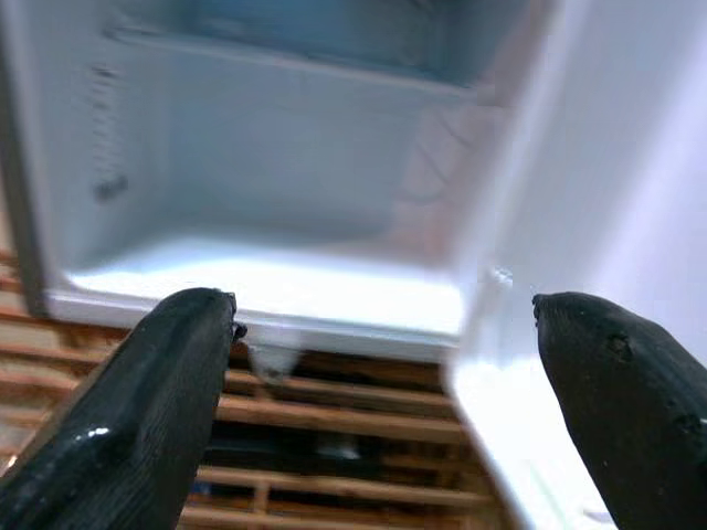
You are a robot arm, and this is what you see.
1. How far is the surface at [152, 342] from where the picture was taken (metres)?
0.069 m
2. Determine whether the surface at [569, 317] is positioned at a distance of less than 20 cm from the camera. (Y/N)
Y
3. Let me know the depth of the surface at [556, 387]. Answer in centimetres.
9.2 cm
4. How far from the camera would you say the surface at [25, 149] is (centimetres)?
31.0 cm
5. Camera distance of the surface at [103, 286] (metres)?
0.364 m
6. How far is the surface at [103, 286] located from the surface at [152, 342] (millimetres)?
341 mm
